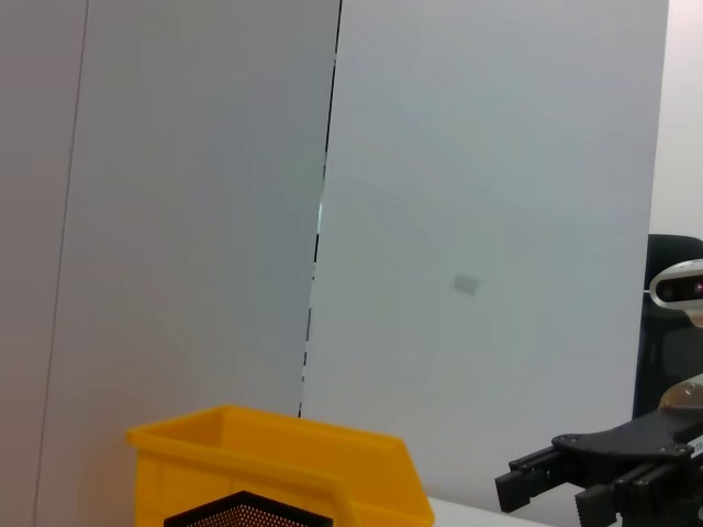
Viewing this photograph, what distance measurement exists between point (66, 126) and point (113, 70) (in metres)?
0.069

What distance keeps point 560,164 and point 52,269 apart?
0.569 m

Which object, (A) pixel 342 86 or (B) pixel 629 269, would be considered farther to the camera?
(A) pixel 342 86

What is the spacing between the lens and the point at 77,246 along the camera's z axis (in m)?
0.531

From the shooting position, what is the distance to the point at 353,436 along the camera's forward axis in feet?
1.920

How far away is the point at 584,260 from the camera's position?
785mm

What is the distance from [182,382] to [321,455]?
160mm

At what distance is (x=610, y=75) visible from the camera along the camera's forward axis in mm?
786

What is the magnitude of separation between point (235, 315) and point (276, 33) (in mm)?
320

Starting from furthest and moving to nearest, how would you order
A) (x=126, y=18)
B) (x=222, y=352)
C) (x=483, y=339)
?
(x=483, y=339)
(x=222, y=352)
(x=126, y=18)

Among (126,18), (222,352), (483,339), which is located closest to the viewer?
(126,18)

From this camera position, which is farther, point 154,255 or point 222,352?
point 222,352

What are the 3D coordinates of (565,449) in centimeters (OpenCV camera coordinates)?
(14.0, 11.6, 42.6)

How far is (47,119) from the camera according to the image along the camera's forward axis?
49.9 cm

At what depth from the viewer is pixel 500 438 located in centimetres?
80.5

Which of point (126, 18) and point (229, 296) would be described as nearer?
point (126, 18)

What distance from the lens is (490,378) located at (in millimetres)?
809

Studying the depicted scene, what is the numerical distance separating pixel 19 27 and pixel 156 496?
35.5cm

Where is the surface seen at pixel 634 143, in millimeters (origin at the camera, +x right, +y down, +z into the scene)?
(334, -141, 776)

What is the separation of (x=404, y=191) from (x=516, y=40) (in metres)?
0.225

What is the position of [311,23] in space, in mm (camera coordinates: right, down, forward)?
(-40, -297, 823)

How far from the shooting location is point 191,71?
0.634m

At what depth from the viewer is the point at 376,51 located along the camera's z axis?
86.3 centimetres
